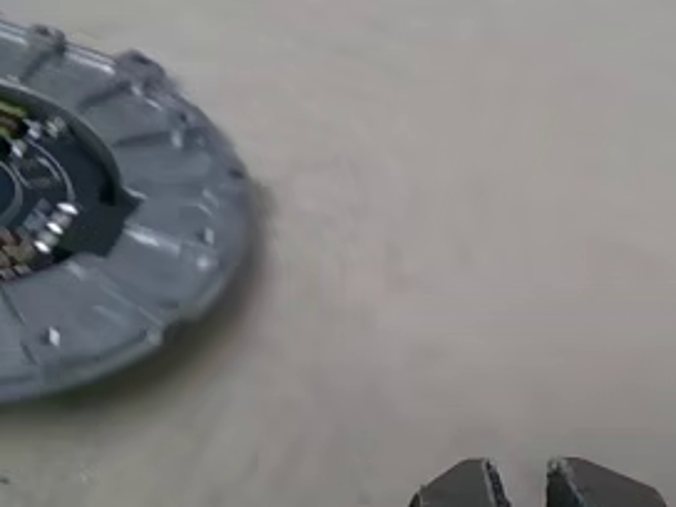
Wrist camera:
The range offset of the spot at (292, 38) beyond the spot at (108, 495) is 0.06 metres.
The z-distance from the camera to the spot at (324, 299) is 0.15 metres.
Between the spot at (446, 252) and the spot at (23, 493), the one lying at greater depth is the spot at (446, 252).
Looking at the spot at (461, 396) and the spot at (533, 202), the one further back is the spot at (533, 202).
